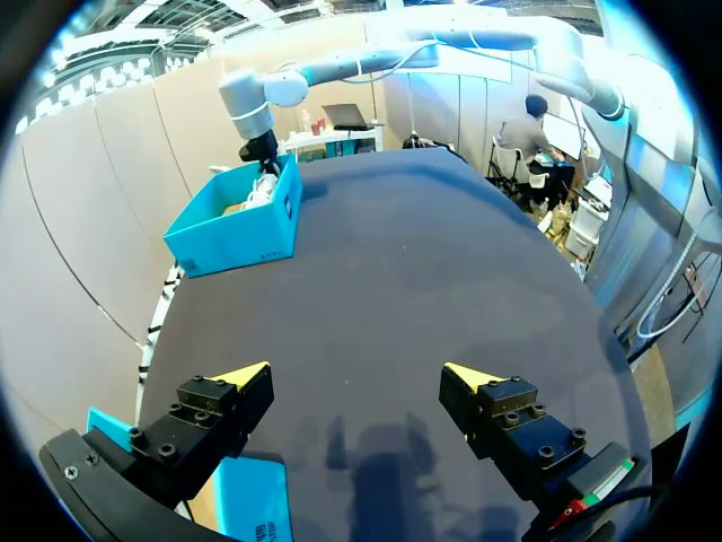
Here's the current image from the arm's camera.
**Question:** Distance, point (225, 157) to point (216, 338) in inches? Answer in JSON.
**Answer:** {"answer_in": 101.7}

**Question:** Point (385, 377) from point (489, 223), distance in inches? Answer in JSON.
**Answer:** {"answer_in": 18.2}

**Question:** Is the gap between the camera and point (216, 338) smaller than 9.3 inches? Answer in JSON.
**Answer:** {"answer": false}

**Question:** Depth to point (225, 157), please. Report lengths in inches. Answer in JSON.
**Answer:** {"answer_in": 83.8}

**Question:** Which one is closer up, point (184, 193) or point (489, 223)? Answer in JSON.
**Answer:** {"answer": "point (489, 223)"}

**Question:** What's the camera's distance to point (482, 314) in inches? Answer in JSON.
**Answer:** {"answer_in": 14.2}

